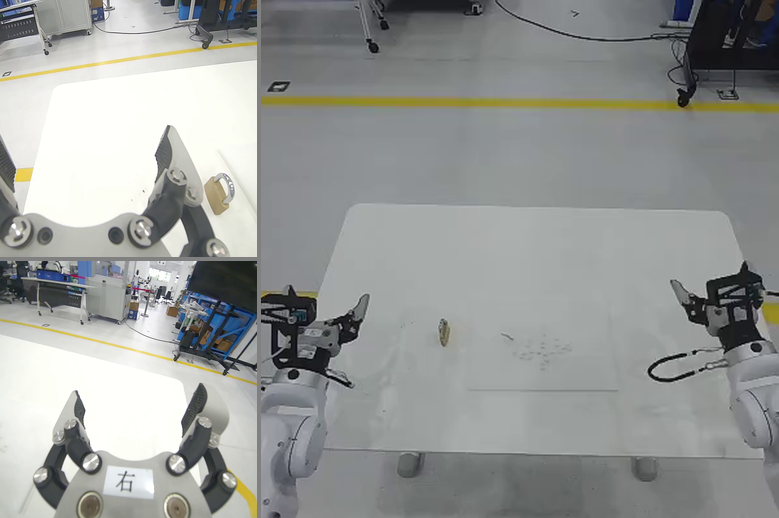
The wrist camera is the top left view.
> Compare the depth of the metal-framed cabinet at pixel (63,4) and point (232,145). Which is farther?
the metal-framed cabinet at pixel (63,4)
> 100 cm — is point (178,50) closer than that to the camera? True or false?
false
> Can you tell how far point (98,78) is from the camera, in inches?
74.8 in
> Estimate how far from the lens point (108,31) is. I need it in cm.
299.1 cm
